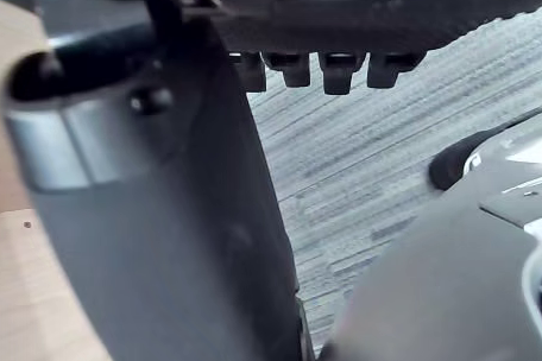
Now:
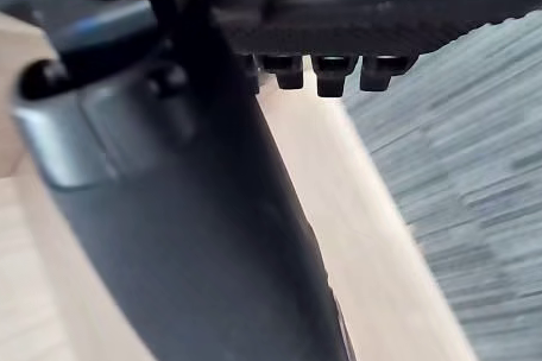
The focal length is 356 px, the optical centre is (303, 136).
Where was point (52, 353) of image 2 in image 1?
out of view
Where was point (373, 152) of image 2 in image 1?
hidden
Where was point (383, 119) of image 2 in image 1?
hidden
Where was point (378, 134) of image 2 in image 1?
hidden
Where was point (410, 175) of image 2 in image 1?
hidden
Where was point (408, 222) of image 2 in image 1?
hidden
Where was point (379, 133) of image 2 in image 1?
hidden
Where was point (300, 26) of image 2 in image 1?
on the gripper
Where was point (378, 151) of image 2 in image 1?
hidden
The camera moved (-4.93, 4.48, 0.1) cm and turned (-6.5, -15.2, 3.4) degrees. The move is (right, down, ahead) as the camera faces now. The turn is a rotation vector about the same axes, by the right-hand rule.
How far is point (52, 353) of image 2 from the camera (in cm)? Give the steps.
Same point in image 1: out of view, so can't triangulate
Depth by eye ≈ 50.6 cm
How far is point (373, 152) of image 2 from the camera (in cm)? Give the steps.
Same point in image 1: hidden, so can't triangulate
Depth by eye ≈ 69.7 cm
